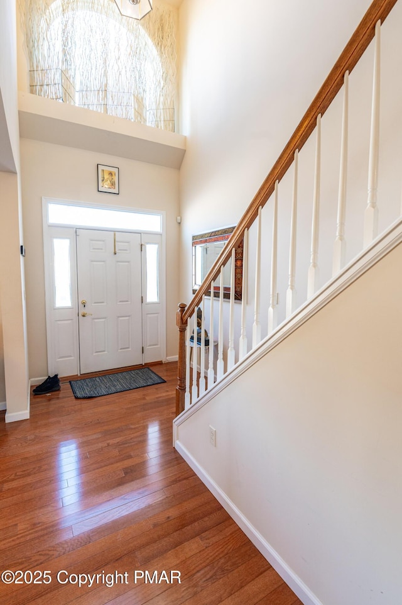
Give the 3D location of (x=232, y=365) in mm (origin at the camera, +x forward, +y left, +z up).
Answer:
(1654, -184, -373)

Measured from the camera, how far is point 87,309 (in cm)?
396

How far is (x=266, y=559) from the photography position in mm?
1443

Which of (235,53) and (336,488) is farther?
(235,53)

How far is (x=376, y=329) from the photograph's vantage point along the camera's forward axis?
93cm

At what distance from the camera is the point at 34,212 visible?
11.6 feet

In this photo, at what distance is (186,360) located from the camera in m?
2.37

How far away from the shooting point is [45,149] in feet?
11.7

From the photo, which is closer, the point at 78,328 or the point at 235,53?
the point at 235,53

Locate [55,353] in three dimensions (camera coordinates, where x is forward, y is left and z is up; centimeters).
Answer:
(379, 197, -69)

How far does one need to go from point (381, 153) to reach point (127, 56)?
3.91m

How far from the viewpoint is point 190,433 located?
2152 mm

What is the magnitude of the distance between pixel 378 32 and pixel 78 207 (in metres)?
3.70

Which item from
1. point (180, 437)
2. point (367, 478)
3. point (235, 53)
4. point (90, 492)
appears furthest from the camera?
point (235, 53)

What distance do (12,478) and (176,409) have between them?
50.0 inches

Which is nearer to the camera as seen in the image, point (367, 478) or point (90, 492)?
point (367, 478)

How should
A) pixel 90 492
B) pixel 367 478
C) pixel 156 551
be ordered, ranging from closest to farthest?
pixel 367 478 < pixel 156 551 < pixel 90 492

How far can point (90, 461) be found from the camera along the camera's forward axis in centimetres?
222

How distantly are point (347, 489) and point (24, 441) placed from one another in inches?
103

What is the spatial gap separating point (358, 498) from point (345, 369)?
460 millimetres

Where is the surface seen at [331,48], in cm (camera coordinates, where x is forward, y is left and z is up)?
(213, -99, 193)

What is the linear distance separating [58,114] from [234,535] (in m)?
4.42

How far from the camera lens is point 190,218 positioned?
13.8 ft
